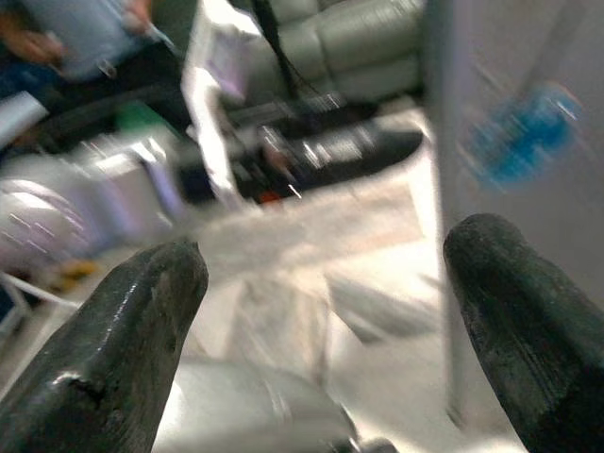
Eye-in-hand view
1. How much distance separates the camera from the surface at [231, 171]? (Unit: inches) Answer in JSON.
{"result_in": 8.1}
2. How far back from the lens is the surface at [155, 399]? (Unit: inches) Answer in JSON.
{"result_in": 2.8}
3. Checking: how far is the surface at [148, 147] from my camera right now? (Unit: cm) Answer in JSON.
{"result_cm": 21.4}
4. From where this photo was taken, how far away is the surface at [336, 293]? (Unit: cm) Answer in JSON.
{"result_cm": 102.6}
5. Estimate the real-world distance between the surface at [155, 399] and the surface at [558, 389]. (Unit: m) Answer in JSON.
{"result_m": 0.071}
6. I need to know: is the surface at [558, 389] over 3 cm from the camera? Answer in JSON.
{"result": true}
